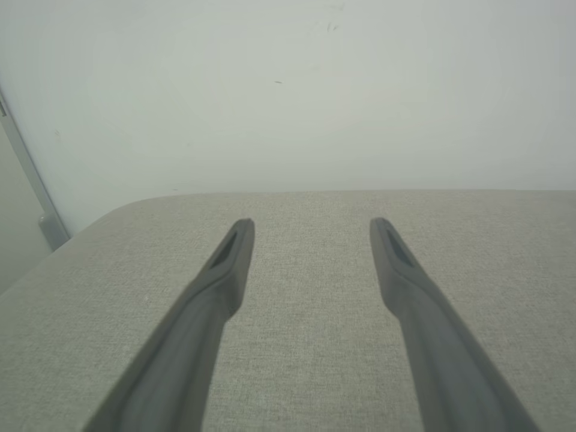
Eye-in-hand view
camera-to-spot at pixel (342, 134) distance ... 0.60m
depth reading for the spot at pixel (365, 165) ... 0.63m
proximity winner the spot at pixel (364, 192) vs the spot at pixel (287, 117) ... The spot at pixel (364, 192)
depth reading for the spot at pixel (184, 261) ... 0.35m
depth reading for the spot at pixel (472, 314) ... 0.24m
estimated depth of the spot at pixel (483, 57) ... 0.49m
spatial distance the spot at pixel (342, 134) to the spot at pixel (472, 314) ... 0.45m
